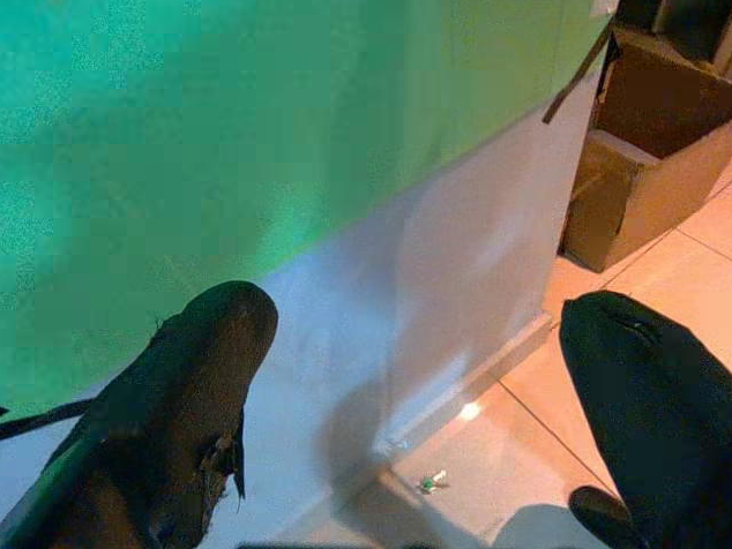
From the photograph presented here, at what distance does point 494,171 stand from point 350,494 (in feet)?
1.839

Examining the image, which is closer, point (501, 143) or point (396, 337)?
point (501, 143)

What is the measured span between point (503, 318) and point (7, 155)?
0.751 meters

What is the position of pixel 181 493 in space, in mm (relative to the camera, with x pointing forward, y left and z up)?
(65, 26, -30)

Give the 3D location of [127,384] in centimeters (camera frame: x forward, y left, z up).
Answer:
(6.6, 3.3, -1.5)

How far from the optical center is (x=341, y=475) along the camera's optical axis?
780mm

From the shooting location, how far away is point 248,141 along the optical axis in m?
0.275

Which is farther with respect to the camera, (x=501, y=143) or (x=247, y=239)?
(x=501, y=143)

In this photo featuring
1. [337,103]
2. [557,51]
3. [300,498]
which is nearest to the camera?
[337,103]

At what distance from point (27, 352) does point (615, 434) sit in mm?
296

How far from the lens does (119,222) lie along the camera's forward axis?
253 mm

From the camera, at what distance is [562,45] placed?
0.434m

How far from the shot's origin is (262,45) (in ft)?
0.811

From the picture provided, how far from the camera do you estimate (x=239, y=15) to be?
230 millimetres

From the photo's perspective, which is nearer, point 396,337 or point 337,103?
point 337,103

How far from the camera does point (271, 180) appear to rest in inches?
11.98

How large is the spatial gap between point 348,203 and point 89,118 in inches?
7.61

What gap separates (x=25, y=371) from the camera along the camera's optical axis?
0.885 ft

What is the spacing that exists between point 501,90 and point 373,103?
15.7 cm

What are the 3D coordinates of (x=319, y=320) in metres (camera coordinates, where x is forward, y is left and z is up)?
(0.453, 0.045, -0.044)

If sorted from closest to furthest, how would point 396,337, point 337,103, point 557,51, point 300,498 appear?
point 337,103, point 557,51, point 396,337, point 300,498

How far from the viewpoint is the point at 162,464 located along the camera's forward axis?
0.061 meters

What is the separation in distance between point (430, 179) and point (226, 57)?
0.234 metres
